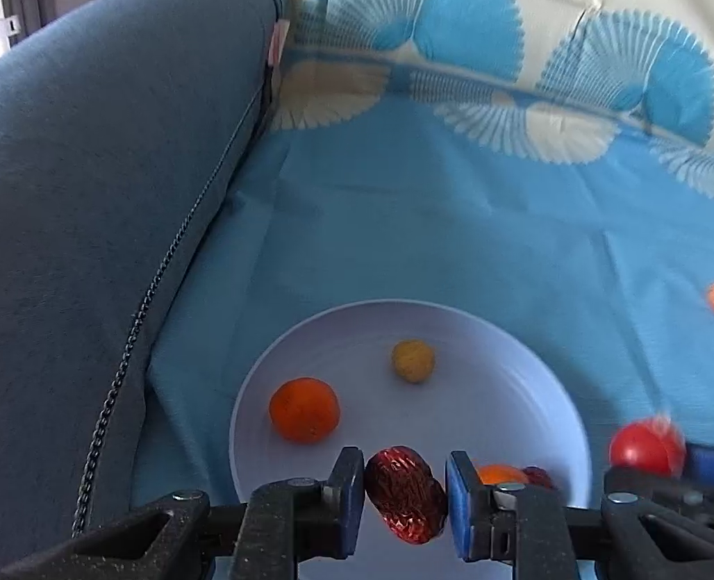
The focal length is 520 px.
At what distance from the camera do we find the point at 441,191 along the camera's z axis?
0.47m

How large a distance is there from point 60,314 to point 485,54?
536 mm

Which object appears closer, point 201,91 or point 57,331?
point 57,331

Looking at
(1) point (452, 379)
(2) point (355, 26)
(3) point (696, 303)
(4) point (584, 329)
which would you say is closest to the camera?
(1) point (452, 379)

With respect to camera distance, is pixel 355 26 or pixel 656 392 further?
pixel 355 26

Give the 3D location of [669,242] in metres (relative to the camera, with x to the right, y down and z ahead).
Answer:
(0.318, -0.055, 0.460)

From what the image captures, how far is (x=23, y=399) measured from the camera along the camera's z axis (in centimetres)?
17.5

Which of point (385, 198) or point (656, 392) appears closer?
point (656, 392)

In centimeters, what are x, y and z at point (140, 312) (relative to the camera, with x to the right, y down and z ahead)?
(-12.6, 1.1, 28.2)

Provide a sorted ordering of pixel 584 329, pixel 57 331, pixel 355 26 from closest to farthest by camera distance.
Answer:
1. pixel 57 331
2. pixel 584 329
3. pixel 355 26

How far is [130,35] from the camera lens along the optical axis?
0.32 m

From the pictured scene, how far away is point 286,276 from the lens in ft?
1.23

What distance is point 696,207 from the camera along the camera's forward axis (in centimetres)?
51.6

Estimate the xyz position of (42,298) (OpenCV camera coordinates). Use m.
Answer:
(-0.139, 0.001, 0.197)

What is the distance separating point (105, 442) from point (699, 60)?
74.6 cm

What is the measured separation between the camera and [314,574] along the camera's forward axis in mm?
208

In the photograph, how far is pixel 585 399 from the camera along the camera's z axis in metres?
0.32

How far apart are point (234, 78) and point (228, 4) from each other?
8.9 centimetres

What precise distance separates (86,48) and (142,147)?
0.297 ft

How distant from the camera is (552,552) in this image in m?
0.07

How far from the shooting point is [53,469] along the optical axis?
18.3cm

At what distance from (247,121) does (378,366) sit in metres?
0.30

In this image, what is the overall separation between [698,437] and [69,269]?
406 millimetres
